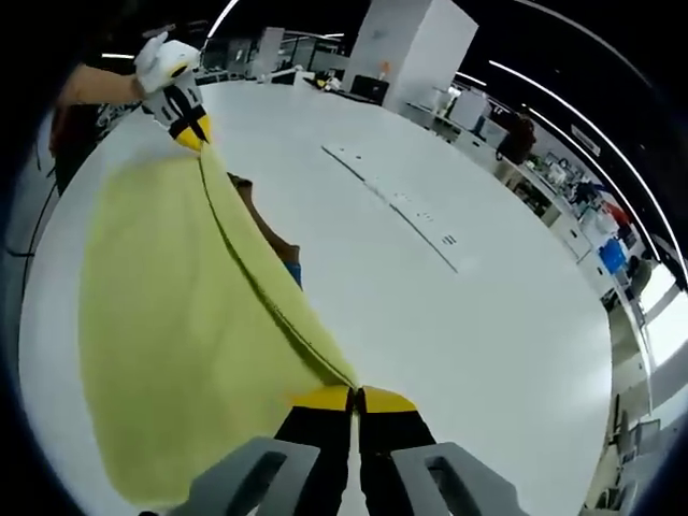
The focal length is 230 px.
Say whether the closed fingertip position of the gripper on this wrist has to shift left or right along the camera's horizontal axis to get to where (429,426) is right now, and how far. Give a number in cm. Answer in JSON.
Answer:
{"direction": "right", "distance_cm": 4.1}

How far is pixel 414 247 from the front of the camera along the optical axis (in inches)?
9.08

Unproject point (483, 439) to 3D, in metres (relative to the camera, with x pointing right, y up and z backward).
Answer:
(0.101, -0.124, -0.121)

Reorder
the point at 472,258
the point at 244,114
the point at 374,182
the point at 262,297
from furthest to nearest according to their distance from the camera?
the point at 244,114, the point at 374,182, the point at 472,258, the point at 262,297

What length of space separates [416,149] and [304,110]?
12.76 inches

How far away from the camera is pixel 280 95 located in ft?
1.99

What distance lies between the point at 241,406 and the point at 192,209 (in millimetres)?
171

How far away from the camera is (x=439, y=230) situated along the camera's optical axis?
0.870 feet

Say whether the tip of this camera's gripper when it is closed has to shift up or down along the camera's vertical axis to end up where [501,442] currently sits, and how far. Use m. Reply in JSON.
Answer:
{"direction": "down", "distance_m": 0.079}

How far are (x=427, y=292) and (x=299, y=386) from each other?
13.7cm

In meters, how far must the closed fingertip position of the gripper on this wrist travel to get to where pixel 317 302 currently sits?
0.06

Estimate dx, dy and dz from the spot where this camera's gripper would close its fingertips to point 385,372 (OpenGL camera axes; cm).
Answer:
(1.1, -0.8, -1.6)

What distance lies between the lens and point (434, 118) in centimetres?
223.6

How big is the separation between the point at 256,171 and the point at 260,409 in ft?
0.86

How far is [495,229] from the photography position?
1.069ft

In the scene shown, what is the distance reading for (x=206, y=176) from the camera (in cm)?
20.1

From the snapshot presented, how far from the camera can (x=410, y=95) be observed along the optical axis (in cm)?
199.2

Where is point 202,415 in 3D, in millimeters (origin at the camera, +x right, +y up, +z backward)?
(-78, -72, -84)

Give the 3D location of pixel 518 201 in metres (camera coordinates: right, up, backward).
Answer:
(0.508, 0.234, -0.530)

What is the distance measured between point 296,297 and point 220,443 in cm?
10.0

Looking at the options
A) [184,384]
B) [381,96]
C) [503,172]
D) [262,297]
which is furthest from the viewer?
[381,96]

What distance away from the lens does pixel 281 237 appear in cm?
19.0

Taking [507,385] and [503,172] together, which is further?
[503,172]

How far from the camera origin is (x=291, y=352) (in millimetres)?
122

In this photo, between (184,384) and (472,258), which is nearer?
(184,384)

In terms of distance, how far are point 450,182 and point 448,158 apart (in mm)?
190

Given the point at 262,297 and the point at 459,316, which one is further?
the point at 459,316
